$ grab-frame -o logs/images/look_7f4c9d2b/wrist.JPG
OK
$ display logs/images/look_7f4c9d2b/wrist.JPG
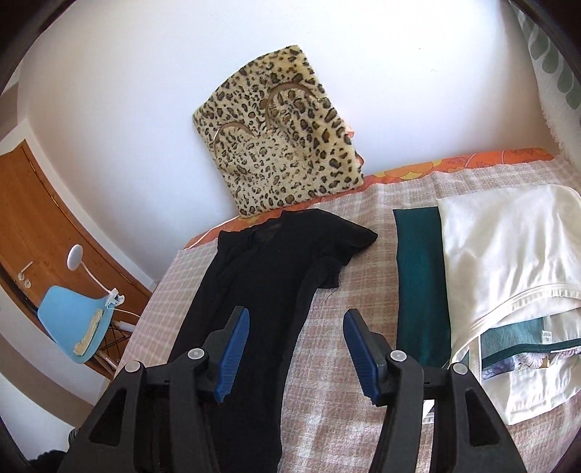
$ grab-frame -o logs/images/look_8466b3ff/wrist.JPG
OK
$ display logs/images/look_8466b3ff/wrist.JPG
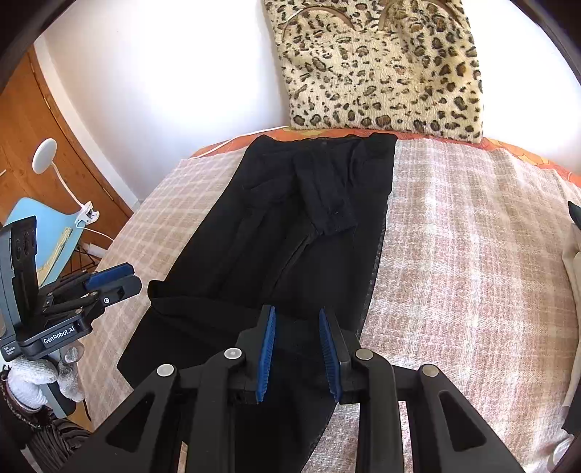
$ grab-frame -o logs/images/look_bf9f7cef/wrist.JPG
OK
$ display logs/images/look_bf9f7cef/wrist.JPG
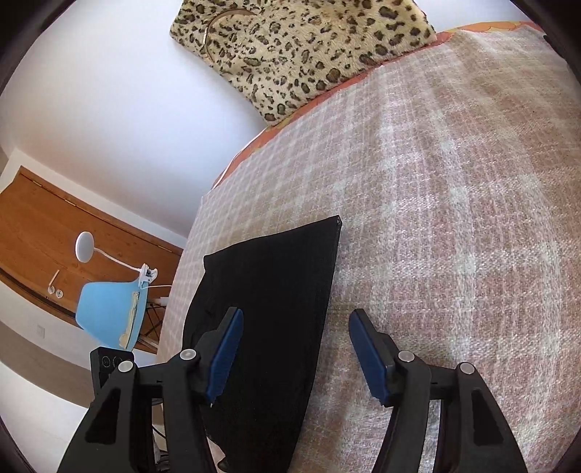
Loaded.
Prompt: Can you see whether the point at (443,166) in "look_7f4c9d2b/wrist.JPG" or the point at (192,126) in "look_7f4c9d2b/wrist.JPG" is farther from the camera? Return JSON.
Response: {"result": "point at (192,126) in \"look_7f4c9d2b/wrist.JPG\""}

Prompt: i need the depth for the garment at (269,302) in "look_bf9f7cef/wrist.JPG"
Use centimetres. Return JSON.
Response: {"result_cm": 16.6}

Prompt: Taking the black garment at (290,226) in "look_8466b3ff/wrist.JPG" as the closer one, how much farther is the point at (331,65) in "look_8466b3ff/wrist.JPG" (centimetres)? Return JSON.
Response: {"result_cm": 6.6}

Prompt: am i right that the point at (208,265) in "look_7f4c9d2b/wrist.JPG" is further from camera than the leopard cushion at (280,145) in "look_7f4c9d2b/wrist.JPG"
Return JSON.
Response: {"result": true}

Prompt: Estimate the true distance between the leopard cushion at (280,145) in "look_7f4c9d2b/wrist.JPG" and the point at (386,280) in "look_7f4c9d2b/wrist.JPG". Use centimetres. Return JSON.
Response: {"result_cm": 37.9}

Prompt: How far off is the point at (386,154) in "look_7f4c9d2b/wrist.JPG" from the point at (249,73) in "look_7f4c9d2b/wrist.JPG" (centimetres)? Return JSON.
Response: {"result_cm": 36.8}

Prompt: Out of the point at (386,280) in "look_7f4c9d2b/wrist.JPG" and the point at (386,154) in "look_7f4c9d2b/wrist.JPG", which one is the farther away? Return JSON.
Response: {"result": "point at (386,154) in \"look_7f4c9d2b/wrist.JPG\""}

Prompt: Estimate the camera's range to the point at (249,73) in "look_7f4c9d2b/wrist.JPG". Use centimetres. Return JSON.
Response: {"result_cm": 36.7}

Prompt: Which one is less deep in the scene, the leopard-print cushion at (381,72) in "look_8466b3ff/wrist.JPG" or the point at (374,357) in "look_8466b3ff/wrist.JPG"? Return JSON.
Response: {"result": "point at (374,357) in \"look_8466b3ff/wrist.JPG\""}

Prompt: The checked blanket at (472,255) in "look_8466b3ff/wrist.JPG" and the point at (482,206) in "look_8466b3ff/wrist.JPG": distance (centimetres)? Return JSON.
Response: {"result_cm": 6.8}

